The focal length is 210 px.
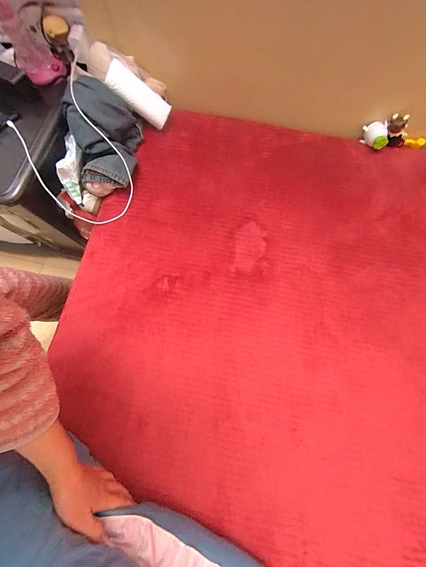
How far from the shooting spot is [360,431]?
486 mm

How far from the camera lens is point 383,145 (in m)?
0.68

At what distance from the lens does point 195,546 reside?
1.186 feet

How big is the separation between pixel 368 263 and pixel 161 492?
2.462ft

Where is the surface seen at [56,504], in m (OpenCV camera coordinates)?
(-0.220, 0.310, 0.296)

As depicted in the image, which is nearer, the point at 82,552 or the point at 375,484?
the point at 82,552

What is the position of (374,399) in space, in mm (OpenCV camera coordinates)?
(385, 277, 501)

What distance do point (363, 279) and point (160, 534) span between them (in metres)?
0.69

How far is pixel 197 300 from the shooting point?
1.813 feet

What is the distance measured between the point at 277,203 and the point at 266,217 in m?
0.06

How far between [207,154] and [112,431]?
2.587ft

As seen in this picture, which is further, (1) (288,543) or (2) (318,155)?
(2) (318,155)

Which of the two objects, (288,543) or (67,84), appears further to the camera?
(67,84)

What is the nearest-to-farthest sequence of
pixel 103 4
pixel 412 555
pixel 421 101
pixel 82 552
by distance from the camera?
pixel 82 552
pixel 412 555
pixel 103 4
pixel 421 101

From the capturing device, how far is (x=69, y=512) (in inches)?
11.71

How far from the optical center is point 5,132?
21.46 inches

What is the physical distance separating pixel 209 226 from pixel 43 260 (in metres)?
0.89

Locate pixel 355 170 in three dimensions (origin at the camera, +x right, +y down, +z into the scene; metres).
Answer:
(0.459, -0.364, 0.677)

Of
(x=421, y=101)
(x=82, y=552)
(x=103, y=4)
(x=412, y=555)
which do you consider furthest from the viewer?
(x=421, y=101)

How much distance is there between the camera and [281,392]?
19.98 inches

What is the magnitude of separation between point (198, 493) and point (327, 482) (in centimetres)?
28.3

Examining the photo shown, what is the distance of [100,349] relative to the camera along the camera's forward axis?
0.54 metres

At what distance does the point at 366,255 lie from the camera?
589mm
